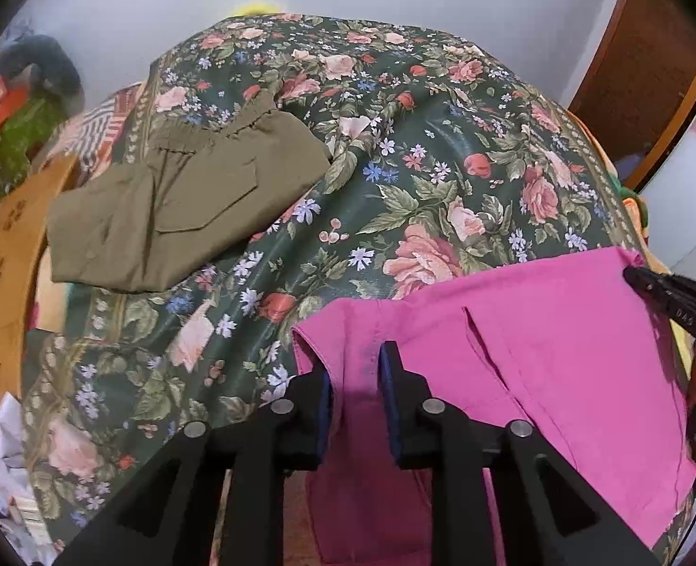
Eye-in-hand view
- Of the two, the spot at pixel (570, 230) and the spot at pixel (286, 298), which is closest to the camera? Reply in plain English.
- Looks like the spot at pixel (286, 298).
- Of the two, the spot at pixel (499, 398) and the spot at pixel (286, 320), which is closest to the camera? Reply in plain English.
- Looks like the spot at pixel (499, 398).
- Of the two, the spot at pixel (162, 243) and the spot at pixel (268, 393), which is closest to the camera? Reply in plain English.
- Looks like the spot at pixel (268, 393).
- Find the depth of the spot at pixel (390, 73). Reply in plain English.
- Roughly 34.6 cm.
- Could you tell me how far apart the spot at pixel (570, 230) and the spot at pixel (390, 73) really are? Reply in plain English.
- approx 33.2 cm
